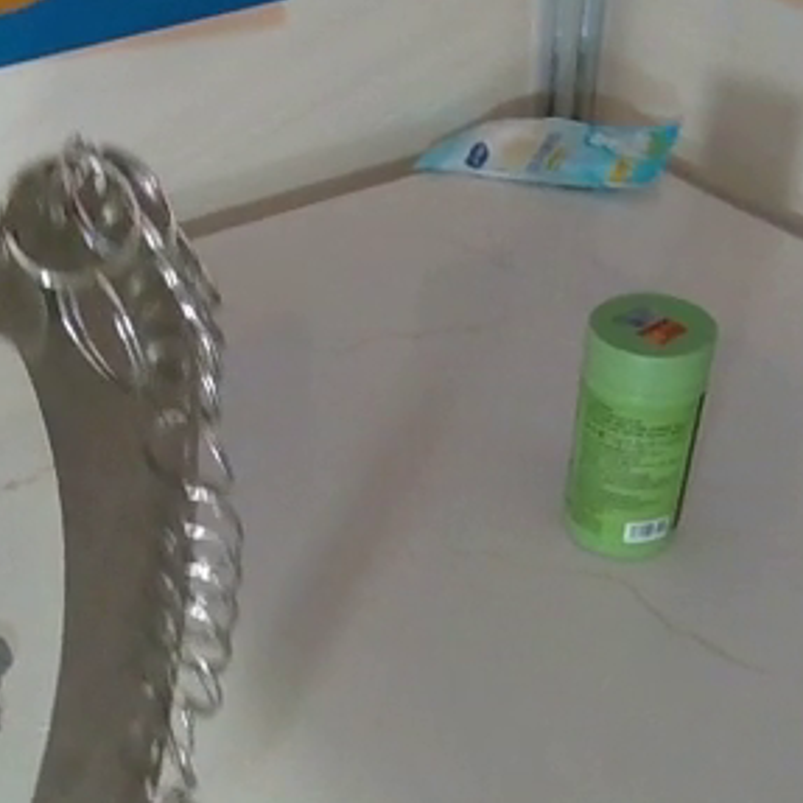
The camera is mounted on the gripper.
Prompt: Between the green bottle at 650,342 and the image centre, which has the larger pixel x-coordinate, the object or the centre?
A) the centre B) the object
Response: B

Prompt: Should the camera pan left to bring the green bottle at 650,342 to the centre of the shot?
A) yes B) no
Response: B

